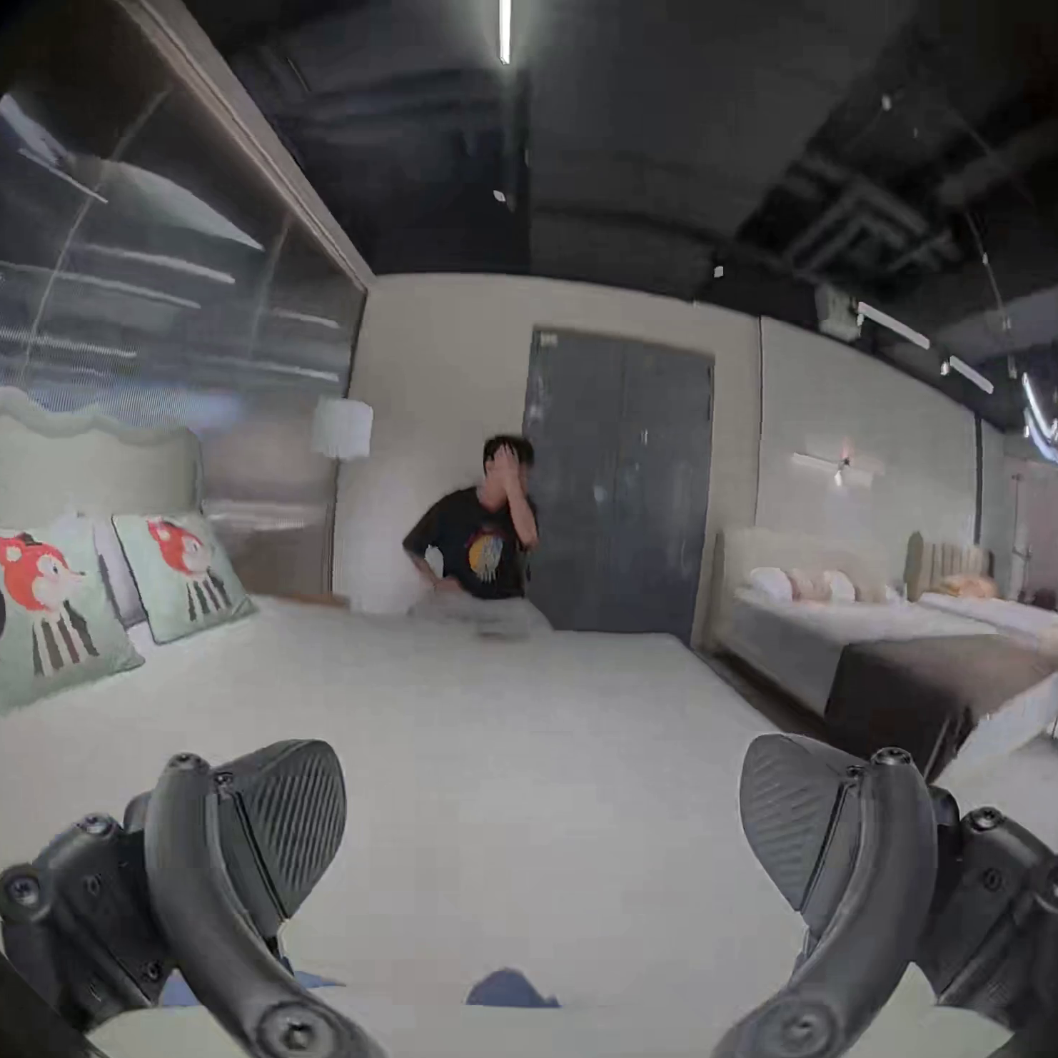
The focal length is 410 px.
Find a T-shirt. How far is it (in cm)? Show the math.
Pixel: (477, 542)
Edge pixels: (429, 509), (525, 573)
Span in the image = √((525 − 429)² + (573 − 509)²) = 115 px
Physical span ≈ 49.7 cm
Depth = focal length × physical span / span in the image = 410 × 49.7 / 115 = 177.2 cm
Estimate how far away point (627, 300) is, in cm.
277.8
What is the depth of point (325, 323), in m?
2.193
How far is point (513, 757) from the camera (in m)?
0.604
